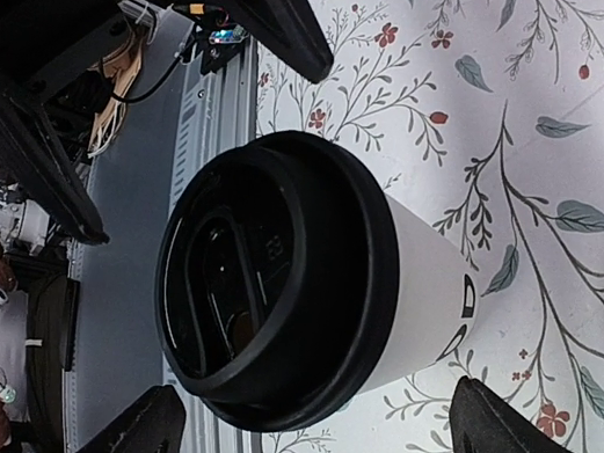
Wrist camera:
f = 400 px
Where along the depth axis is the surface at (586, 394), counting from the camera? It's about 12.4 cm away.
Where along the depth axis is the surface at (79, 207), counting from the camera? It's about 9.5 cm away.
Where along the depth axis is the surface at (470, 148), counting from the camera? It's about 18.7 cm away.
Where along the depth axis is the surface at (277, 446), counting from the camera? It's about 23.3 cm away.
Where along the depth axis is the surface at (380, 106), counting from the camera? It's about 23.4 cm away.
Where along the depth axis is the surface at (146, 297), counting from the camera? It's about 40.0 cm away.
